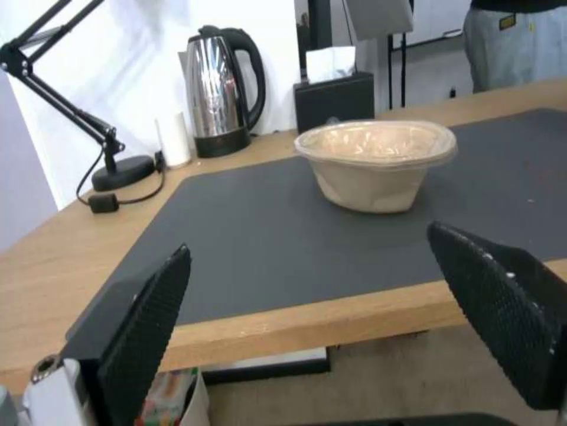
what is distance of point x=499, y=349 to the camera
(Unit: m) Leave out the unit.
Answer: 0.09
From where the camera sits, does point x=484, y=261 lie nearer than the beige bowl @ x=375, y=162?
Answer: Yes
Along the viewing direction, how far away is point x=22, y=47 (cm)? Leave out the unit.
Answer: 55
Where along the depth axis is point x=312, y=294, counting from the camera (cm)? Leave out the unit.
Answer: 25
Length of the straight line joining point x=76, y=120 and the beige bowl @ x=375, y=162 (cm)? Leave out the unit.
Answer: 64
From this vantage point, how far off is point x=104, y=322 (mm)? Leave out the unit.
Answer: 78
